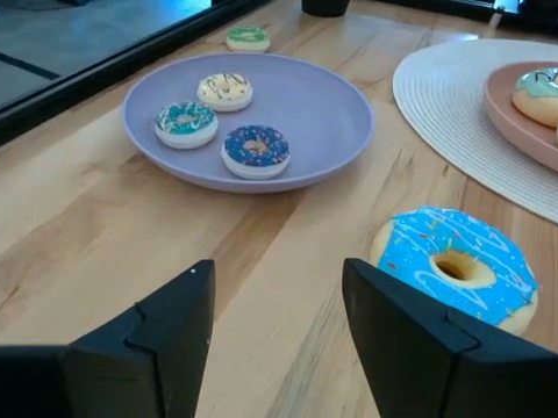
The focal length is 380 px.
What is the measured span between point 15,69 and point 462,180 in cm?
221.5

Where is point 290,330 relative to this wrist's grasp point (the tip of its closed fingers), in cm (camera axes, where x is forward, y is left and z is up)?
(7.9, -0.4, -4.0)

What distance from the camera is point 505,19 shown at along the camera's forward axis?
53.1 cm

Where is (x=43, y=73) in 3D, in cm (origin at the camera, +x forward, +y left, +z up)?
(177.9, 117.2, 67.6)

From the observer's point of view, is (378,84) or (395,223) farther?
(378,84)

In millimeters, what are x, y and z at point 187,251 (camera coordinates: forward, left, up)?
(216, 53, -25)

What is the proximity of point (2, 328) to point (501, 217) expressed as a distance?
0.30 metres

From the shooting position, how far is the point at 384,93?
372mm

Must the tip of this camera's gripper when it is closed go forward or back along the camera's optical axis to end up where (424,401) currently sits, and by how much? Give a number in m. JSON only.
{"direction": "back", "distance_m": 0.042}

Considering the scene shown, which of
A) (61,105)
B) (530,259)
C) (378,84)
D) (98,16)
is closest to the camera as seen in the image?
(530,259)

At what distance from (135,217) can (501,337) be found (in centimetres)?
20.9

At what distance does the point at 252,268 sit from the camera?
0.698ft

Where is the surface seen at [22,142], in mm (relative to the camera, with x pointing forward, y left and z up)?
(273, 197, 51)

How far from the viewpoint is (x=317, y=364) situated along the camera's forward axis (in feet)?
0.58

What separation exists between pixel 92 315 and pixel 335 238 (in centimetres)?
14.3

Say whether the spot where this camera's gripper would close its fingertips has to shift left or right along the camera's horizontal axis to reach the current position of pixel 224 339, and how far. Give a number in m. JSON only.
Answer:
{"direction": "left", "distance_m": 0.028}

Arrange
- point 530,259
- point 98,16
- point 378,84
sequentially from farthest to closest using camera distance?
point 98,16
point 378,84
point 530,259

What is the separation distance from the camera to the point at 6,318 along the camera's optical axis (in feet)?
0.58

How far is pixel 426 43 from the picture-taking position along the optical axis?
0.47 m

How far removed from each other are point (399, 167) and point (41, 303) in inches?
9.87

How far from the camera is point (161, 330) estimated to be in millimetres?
63

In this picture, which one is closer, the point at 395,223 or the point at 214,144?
the point at 395,223

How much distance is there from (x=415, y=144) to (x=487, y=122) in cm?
8.0

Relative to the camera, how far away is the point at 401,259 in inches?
7.58

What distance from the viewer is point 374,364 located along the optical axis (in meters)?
0.09

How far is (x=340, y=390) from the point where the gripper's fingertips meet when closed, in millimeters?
91

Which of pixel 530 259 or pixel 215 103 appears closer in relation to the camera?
pixel 530 259
